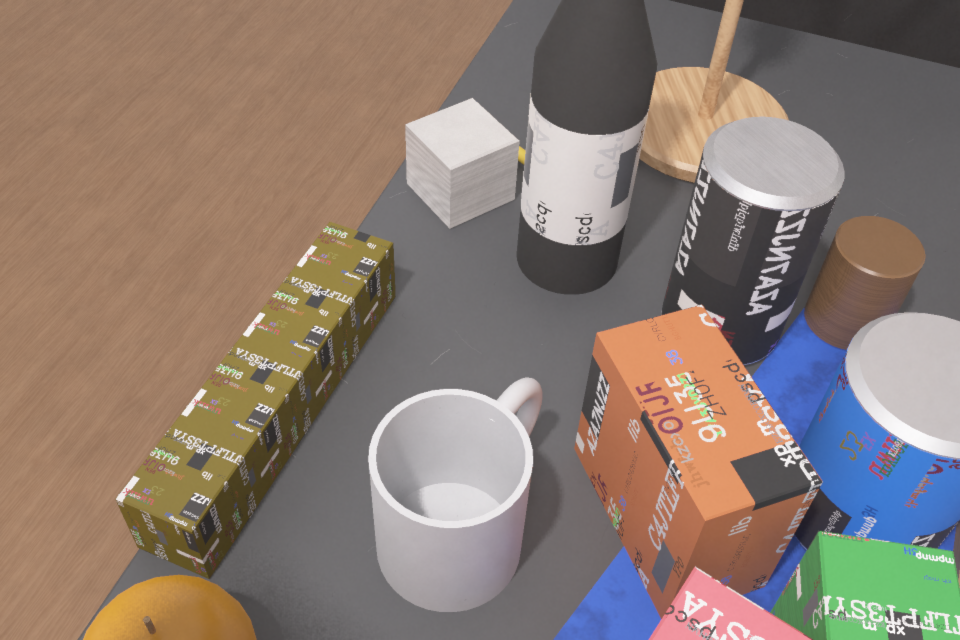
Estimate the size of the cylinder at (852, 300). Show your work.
Actual span ≈ 7.3 cm
Edges: (831, 344), (893, 221)
Apparent span = sqrt((893 - 831)^2 + (344 - 221)^2) = 138 px
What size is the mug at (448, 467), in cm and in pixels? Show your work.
Actual span ≈ 9.9 cm
Edges: (429, 609), (460, 389)
Apparent span = sqrt((460 - 429)^2 + (609 - 389)^2) = 222 px
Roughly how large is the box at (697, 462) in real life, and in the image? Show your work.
Actual span ≈ 13.4 cm
Edges: (627, 325), (760, 587)
Apparent span = sqrt((760 - 627)^2 + (587 - 325)^2) = 294 px
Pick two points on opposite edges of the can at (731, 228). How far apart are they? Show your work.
Actual span ≈ 6.4 cm
Edges: (687, 210), (811, 260)
Apparent span = sqrt((811 - 687)^2 + (260 - 210)^2) = 134 px
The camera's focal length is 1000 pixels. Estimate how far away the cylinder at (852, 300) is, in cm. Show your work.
Distance from the camera = focal length * actual span / apparent span = 1000 * 7.3 / 138 = 52.9 cm
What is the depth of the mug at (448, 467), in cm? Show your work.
Distance from the camera = focal length * actual span / apparent span = 1000 * 9.9 / 222 = 44.6 cm
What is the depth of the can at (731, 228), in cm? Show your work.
Distance from the camera = focal length * actual span / apparent span = 1000 * 6.4 / 134 = 47.8 cm
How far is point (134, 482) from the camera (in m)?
0.43
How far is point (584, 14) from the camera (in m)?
0.45
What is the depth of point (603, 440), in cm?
45.8
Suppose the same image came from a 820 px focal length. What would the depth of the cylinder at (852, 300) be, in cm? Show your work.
Distance from the camera = focal length * actual span / apparent span = 820 * 7.3 / 138 = 43.4 cm
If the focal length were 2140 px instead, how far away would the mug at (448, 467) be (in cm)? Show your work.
Distance from the camera = focal length * actual span / apparent span = 2140 * 9.9 / 222 = 95.4 cm
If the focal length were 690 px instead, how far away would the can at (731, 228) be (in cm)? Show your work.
Distance from the camera = focal length * actual span / apparent span = 690 * 6.4 / 134 = 33.0 cm
